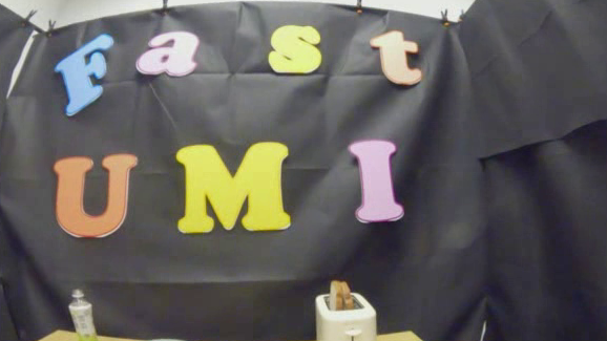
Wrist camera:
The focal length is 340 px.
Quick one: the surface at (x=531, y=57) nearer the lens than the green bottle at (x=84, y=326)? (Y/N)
N
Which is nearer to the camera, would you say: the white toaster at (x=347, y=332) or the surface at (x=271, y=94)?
white toaster at (x=347, y=332)
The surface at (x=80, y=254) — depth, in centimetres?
90.9
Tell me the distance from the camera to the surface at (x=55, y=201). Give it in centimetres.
93.2
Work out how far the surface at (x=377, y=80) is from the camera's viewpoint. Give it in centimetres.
120.5
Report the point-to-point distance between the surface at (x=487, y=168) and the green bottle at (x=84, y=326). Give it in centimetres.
138.5
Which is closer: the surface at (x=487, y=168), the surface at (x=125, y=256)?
surface at (x=125, y=256)
